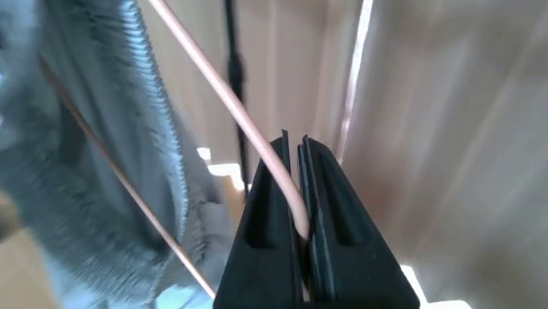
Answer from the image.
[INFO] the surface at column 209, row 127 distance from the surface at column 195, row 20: 0.369 m
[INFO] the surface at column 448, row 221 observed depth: 0.734 m
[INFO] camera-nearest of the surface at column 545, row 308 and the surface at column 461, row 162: the surface at column 461, row 162
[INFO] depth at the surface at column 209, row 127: 1.017 m
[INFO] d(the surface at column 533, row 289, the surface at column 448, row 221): 0.240 m
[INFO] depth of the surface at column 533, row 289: 0.711 m
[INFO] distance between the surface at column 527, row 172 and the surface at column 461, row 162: 0.105 m
